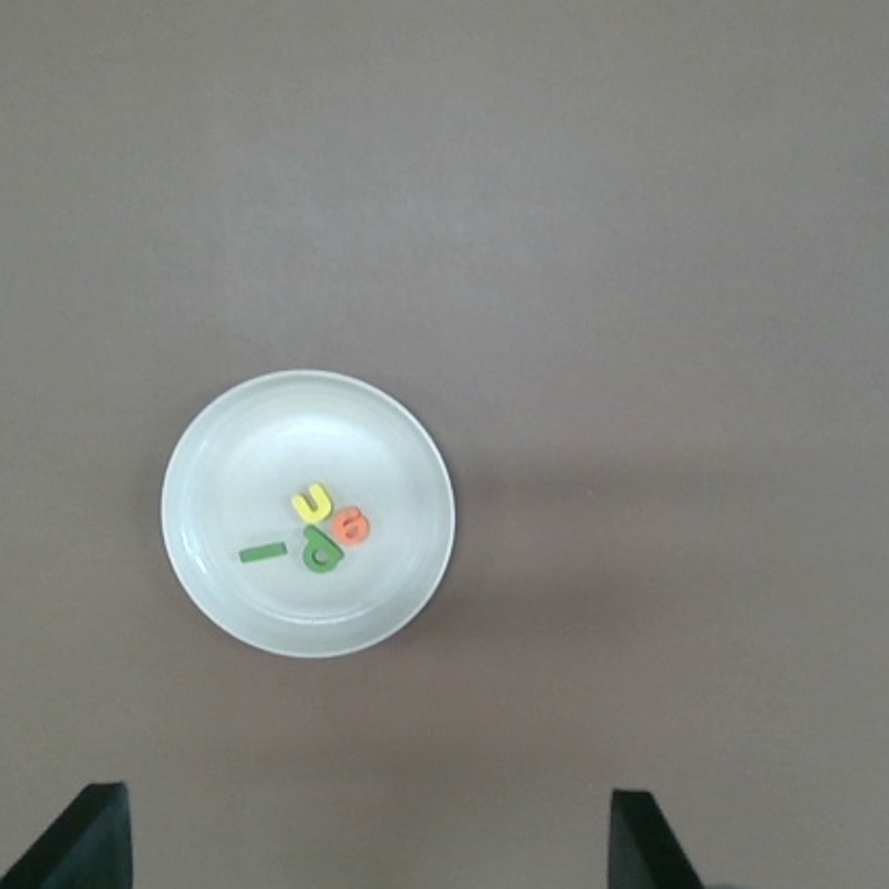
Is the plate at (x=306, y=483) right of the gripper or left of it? left
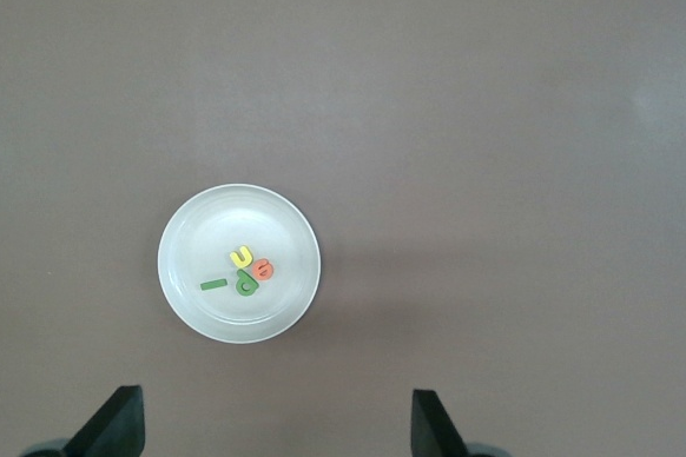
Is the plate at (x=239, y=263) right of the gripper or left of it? left
